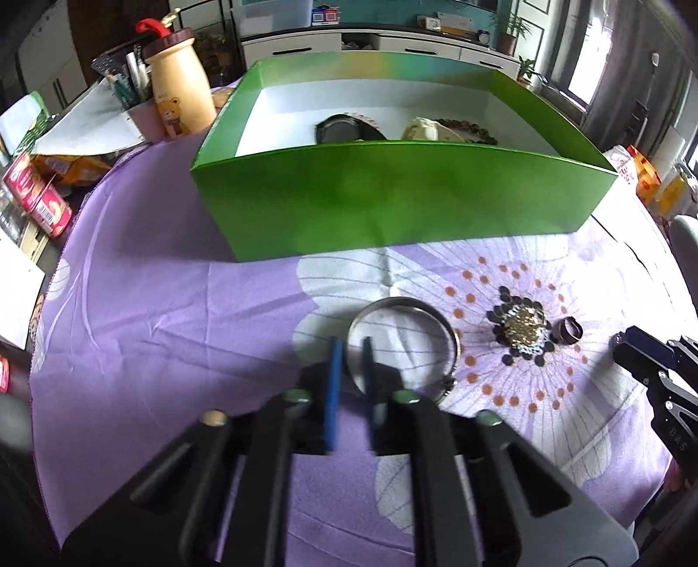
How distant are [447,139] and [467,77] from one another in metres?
0.13

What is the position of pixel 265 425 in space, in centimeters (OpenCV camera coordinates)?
(-2.4, 4.2, 6.4)

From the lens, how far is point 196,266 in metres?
0.15

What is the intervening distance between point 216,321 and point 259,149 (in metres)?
0.16

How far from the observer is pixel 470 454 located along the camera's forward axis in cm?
6.0

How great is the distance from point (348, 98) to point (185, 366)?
29.4 centimetres

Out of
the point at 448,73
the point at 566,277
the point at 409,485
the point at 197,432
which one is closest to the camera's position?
the point at 197,432

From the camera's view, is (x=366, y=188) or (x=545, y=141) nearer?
(x=366, y=188)

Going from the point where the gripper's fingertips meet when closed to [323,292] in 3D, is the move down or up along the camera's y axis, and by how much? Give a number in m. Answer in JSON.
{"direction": "up", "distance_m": 0.026}

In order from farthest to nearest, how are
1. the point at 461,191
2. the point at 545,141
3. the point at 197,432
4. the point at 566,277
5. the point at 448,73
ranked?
the point at 448,73, the point at 545,141, the point at 566,277, the point at 461,191, the point at 197,432

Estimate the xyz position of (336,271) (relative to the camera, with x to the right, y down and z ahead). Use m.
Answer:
(-0.007, -0.003, 0.153)

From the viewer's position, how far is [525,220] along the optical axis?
0.15 m

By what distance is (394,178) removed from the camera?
116 mm

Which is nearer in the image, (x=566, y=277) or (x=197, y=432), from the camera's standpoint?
(x=197, y=432)

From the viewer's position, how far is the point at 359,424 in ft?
0.37

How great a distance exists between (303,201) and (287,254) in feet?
0.14

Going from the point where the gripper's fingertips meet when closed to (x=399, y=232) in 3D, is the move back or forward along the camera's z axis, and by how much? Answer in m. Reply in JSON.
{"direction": "forward", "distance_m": 0.022}

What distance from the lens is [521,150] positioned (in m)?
0.10

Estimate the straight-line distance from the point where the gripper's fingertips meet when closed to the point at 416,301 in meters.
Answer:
0.04

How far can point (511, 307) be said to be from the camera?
14.2cm

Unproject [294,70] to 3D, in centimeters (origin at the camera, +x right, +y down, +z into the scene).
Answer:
(-5.6, -21.3, 21.3)

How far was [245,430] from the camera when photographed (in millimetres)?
68

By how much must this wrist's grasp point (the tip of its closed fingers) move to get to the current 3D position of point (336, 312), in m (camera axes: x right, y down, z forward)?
(-0.007, -0.016, 0.010)

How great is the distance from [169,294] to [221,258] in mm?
42

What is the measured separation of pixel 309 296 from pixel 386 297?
42mm

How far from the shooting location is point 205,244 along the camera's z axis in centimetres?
16.3

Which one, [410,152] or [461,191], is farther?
[461,191]
